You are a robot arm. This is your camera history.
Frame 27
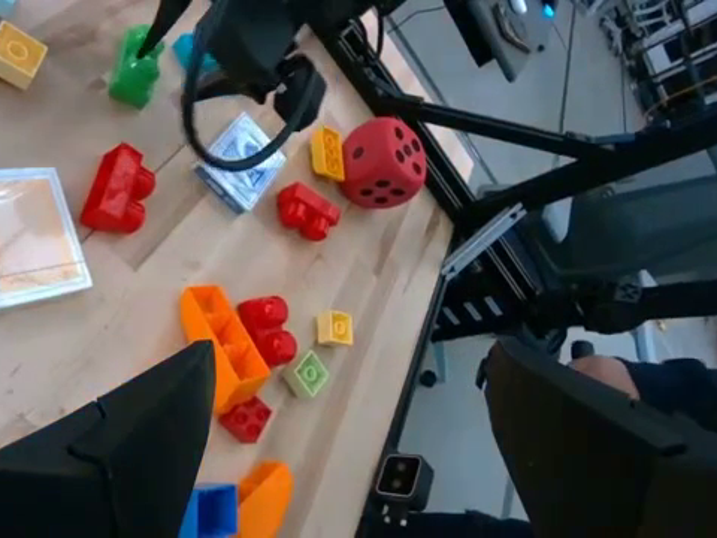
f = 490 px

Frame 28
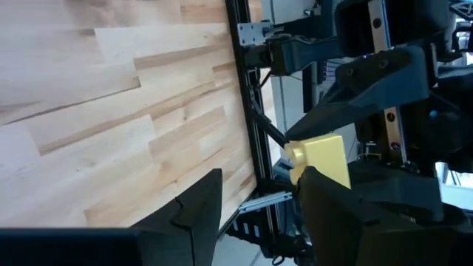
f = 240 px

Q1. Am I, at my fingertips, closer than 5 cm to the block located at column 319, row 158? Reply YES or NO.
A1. YES

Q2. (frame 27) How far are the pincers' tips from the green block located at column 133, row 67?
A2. 37 cm

